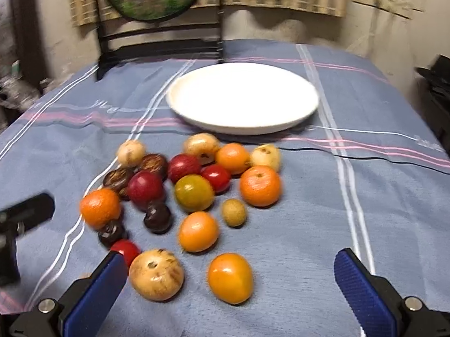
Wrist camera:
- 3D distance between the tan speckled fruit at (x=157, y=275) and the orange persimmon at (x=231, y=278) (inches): 2
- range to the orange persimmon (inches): 7
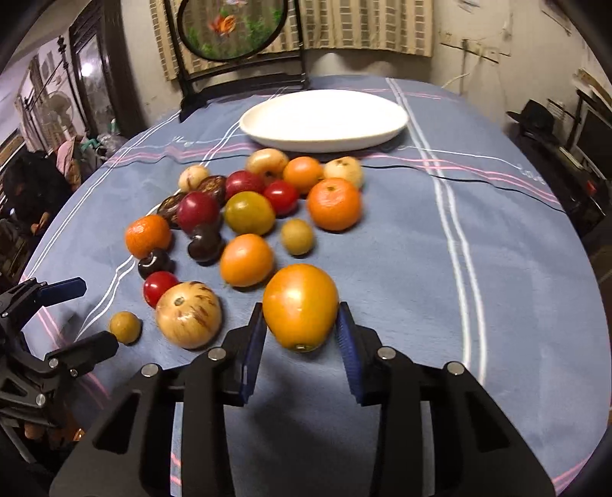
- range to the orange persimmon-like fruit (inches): 4
